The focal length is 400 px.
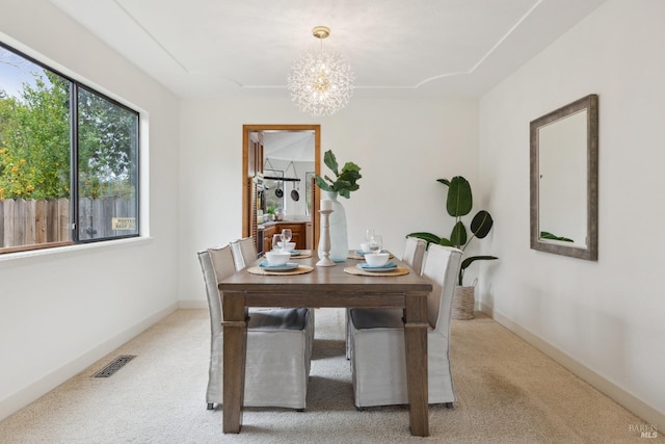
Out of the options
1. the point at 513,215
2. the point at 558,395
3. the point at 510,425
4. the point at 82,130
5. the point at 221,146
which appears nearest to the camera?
the point at 510,425

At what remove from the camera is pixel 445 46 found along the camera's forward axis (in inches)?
134

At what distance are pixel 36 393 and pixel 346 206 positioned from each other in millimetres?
3378

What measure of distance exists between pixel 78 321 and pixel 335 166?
7.23 feet

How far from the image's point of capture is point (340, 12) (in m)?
2.81

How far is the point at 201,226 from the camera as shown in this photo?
4.92 metres

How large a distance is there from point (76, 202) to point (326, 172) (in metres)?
2.71

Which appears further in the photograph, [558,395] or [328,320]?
[328,320]

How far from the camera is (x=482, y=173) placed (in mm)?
4805

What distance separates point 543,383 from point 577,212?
1230 mm

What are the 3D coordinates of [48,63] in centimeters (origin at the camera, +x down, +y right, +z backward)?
(-107, -192, -271)

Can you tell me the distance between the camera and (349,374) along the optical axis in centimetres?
282

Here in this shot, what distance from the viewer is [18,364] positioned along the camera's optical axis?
7.78 ft

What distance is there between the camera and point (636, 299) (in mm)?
2352

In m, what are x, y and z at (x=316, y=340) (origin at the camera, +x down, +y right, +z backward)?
(1.06, -0.14, -3.59)

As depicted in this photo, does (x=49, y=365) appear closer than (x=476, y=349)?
Yes

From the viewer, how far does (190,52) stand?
355 centimetres

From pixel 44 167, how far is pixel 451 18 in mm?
3026

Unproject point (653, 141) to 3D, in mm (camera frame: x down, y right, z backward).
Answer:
(-447, 1790, -2234)

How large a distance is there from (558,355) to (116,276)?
3708 mm

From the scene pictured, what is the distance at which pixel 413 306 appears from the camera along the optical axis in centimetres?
205

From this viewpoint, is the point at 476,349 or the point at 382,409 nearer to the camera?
the point at 382,409

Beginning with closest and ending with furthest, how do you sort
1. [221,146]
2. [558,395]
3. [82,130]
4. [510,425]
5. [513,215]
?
[510,425] < [558,395] < [82,130] < [513,215] < [221,146]
